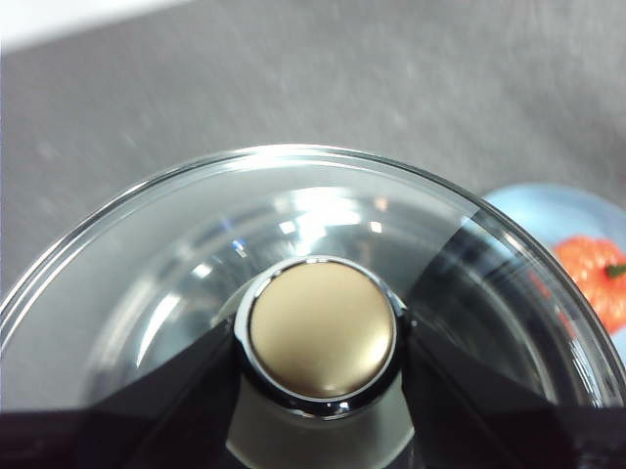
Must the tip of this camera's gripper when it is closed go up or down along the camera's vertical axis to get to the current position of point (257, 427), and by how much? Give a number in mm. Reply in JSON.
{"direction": "down", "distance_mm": 20}

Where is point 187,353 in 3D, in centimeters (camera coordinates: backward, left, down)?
(-10.1, 3.0, 2.7)

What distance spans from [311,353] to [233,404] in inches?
1.07

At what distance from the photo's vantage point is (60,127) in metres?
0.475

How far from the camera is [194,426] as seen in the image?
0.290ft

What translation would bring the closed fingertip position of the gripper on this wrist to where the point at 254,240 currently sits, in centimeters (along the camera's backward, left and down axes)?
(-5.5, 2.8, -2.5)

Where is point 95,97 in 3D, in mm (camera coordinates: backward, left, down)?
(-500, 252, -155)

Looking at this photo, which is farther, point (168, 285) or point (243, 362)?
point (168, 285)

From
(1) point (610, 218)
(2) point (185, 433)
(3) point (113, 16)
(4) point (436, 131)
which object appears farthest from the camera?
(3) point (113, 16)

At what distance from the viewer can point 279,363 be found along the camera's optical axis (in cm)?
10.0

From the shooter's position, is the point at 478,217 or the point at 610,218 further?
the point at 610,218

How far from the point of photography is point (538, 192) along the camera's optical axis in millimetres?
431

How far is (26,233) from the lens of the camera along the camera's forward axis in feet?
1.329

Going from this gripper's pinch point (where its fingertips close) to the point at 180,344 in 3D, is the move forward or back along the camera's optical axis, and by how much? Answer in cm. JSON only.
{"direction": "forward", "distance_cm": 4.4}

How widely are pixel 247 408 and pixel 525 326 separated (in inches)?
4.30

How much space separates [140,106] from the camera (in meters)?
0.495

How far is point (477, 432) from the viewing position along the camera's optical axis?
77 mm

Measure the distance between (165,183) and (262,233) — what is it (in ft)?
0.145

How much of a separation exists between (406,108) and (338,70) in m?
0.099

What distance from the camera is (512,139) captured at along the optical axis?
49.0cm

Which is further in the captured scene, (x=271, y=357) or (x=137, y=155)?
(x=137, y=155)

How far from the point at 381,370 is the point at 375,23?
58.9 centimetres

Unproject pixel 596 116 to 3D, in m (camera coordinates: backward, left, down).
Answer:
(-0.512, -0.316, -0.136)

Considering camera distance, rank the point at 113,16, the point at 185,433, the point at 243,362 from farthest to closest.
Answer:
the point at 113,16, the point at 243,362, the point at 185,433

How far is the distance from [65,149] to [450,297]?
435 millimetres

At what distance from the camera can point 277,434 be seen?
0.108 m

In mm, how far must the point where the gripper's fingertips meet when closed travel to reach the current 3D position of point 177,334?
74
